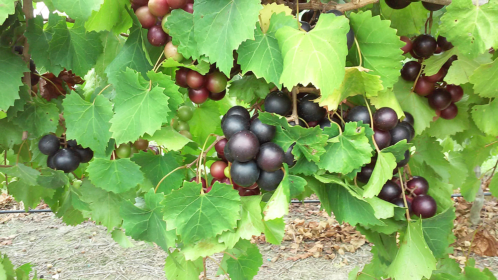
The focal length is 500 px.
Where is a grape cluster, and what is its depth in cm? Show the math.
Pixel: (434, 81)
Endpoints: (416, 36), (451, 118)
Size in pixels = √((451 - 416)² + (118 - 36)²) = 89 px
Actual size ≈ 9.3 cm
Distance = focal length · actual size / size in pixels = 500 · 9.3 / 89 = 52.2 cm
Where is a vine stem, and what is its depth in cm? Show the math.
Pixel: (404, 195)
Endpoints: (399, 168), (409, 221)
Size in pixels = √((409 - 399)² + (221 - 168)²) = 54 px
Actual size ≈ 5.0 cm
Distance = focal length · actual size / size in pixels = 500 · 5.0 / 54 = 46.3 cm
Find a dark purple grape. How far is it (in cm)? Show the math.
Pixel: (243, 145)
Endpoints: (227, 149), (259, 141)
Size in pixels = √((259 - 227)² + (149 - 141)²) = 33 px
Actual size ≈ 2.6 cm
Distance = focal length · actual size / size in pixels = 500 · 2.6 / 33 = 39.4 cm
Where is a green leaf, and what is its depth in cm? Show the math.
Pixel: (315, 54)
Endpoints: (289, 89), (338, 16)
Size in pixels = √((338 - 289)² + (89 - 16)²) = 88 px
Actual size ≈ 6.9 cm
Distance = focal length · actual size / size in pixels = 500 · 6.9 / 88 = 39.2 cm
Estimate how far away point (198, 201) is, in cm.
41.1
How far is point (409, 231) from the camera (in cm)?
45.7
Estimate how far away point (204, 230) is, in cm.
41.3
